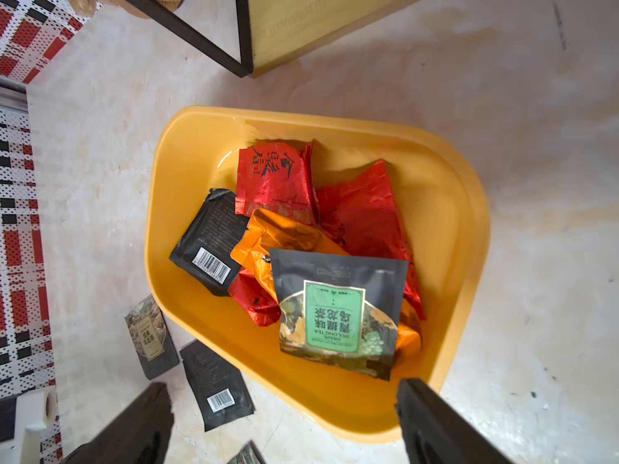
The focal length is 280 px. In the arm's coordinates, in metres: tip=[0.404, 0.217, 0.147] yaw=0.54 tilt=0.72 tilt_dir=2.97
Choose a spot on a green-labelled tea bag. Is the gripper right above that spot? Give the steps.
Green-labelled tea bag: pixel (334, 314)
Where the gripper would land: (367, 330)
Error right in the picture ≈ -0.019 m
Error up in the picture ≈ 0.008 m
Picture right, in the arm's axes = (cos(yaw), sin(yaw)) = (cos(0.54), sin(0.54)) = (0.858, 0.514)
Picture up, in the arm's axes = (-sin(yaw), cos(yaw)) = (-0.514, 0.858)
Move = error right × picture right + error up × picture up = -0.019 × (0.858, 0.514) + 0.008 × (-0.514, 0.858) = (-0.020, -0.003) m
Goal = tip + move = (0.404, 0.217) + (-0.020, -0.003) = (0.384, 0.214) m
Distance to move = √((-0.020)² + (-0.003)²) = 0.02022 m
Lined up (within 0.02 m)? 0.02022 ≥ 0.02, so no
